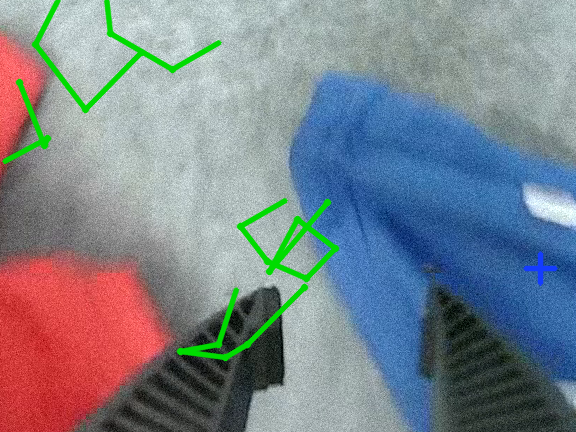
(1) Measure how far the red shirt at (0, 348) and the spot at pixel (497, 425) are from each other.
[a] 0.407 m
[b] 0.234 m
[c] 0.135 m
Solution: [c]
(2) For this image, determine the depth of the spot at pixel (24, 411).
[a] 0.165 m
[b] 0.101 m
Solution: [a]
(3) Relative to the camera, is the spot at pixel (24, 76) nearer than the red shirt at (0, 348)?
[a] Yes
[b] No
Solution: [b]
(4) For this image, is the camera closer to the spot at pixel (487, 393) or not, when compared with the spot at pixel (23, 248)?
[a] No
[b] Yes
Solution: [b]
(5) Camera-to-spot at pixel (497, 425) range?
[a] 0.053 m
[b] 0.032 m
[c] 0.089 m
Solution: [c]
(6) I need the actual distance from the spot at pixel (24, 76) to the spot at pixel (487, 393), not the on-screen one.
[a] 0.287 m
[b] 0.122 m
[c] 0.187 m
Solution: [c]
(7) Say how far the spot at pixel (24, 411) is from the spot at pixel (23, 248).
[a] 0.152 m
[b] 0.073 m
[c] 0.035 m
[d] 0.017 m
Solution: [b]
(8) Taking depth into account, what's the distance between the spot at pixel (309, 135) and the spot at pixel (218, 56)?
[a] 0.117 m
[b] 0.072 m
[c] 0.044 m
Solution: [c]
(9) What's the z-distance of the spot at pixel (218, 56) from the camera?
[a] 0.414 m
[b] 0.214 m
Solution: [b]
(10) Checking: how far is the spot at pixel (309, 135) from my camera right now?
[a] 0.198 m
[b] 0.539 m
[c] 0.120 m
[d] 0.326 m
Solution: [a]
